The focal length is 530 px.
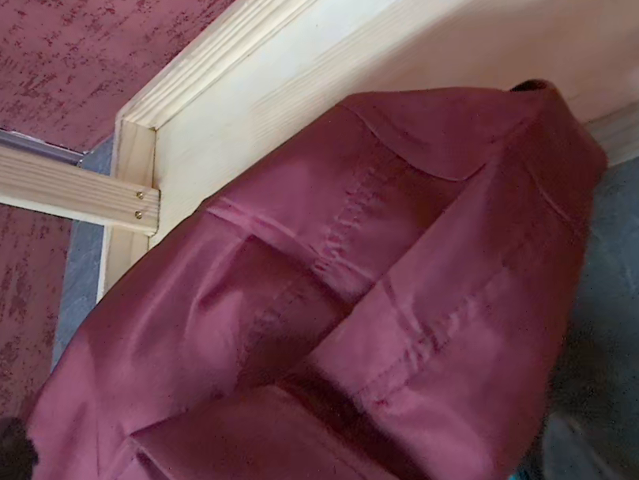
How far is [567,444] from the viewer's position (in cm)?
9.9

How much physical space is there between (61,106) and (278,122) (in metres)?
0.42

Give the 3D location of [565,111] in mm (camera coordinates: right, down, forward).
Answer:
(88, -45, 194)

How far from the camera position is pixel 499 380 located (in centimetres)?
17.6

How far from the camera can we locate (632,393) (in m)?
0.26

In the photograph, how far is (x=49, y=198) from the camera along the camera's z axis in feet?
1.63

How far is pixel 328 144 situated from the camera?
24.2 centimetres

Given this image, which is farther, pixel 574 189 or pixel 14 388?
pixel 14 388

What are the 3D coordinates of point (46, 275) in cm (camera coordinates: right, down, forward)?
(-42.7, 4.7, 81.5)

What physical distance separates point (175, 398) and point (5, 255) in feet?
2.21

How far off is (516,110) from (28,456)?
17.4 cm

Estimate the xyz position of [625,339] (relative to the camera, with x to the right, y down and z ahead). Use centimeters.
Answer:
(13.8, 3.9, 26.4)

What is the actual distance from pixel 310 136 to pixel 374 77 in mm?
163

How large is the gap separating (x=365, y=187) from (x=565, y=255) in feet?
0.26

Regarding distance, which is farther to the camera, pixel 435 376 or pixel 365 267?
pixel 365 267

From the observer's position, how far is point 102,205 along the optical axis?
1.756 feet

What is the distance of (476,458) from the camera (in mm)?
178

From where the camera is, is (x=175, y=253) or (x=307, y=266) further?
(x=175, y=253)

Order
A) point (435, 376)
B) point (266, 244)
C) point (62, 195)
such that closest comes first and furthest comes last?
point (435, 376)
point (266, 244)
point (62, 195)

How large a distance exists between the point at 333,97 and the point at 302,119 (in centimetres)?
3.6

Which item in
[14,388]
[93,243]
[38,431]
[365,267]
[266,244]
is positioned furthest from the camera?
[14,388]

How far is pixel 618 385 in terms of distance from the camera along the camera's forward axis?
263 mm

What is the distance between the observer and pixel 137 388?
25.0 centimetres
